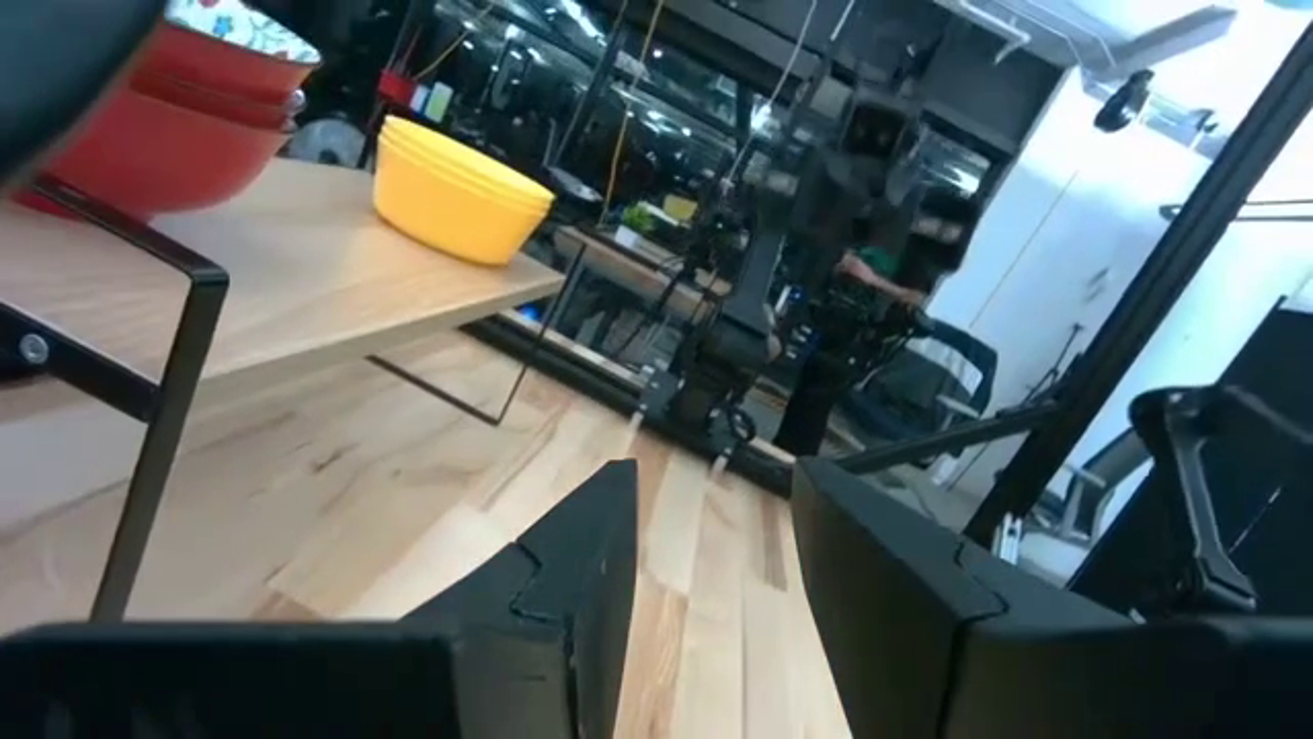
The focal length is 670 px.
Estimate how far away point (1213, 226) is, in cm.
63.0
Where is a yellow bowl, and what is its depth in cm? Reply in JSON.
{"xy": [466, 224], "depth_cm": 42.2}
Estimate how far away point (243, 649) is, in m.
0.035
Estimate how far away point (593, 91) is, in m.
4.231
